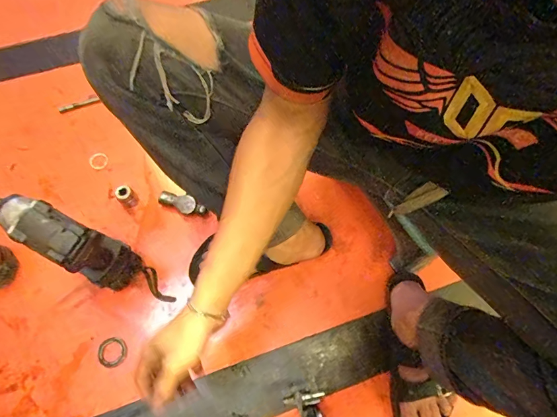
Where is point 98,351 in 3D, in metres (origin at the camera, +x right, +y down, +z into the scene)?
(-0.331, 0.262, 0.688)

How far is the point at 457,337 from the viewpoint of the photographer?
496 millimetres

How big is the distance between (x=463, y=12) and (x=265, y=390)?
63.2cm

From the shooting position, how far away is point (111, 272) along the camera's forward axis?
66.6 cm

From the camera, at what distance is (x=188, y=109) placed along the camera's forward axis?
450mm

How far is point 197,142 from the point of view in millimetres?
486

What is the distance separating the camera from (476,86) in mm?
268

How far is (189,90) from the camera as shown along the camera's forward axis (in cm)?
43.9

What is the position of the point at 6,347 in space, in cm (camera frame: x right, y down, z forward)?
(-49.8, 25.4, 68.7)

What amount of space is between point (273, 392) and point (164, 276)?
302mm

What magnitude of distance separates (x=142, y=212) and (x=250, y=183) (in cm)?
45.5

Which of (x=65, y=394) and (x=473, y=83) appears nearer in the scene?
(x=473, y=83)

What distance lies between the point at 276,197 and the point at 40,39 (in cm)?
102.2

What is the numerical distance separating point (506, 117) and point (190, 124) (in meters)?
0.335

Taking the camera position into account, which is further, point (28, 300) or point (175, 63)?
point (28, 300)

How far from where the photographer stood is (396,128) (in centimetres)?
40.6

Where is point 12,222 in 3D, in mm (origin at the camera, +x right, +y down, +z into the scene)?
(-357, 19, 503)

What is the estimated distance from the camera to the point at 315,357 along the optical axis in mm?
692

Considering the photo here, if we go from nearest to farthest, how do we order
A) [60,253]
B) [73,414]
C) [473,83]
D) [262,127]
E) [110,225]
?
[473,83] → [262,127] → [60,253] → [73,414] → [110,225]

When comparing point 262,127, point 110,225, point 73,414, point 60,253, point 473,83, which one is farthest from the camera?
point 110,225

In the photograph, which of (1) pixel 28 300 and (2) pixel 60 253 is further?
(1) pixel 28 300

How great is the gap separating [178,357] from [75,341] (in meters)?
0.388

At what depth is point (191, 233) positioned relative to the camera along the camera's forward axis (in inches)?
29.92
